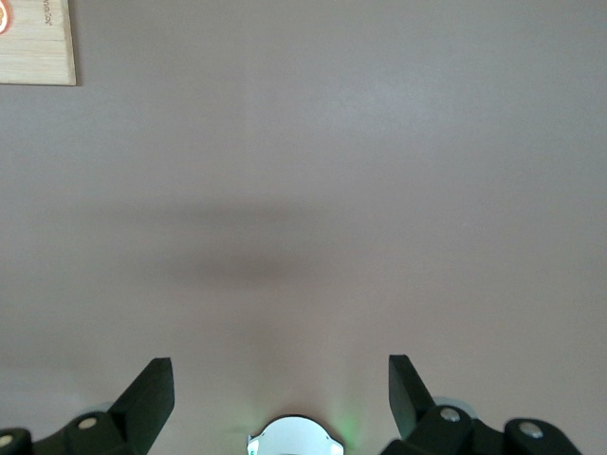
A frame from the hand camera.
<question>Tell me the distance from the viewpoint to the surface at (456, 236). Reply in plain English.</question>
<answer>Around 61.9 cm.</answer>
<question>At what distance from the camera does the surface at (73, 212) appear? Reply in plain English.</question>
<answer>It's about 64.2 cm away.</answer>
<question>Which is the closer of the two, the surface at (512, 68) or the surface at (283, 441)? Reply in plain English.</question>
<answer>The surface at (512, 68) is nearer.</answer>
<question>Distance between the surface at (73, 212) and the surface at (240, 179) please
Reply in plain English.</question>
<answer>approx 30.6 cm</answer>
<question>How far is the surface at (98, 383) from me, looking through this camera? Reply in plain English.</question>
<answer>It's about 72.2 cm away.</answer>
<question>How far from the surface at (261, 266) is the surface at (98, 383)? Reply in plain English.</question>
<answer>My estimate is 41.8 cm.</answer>
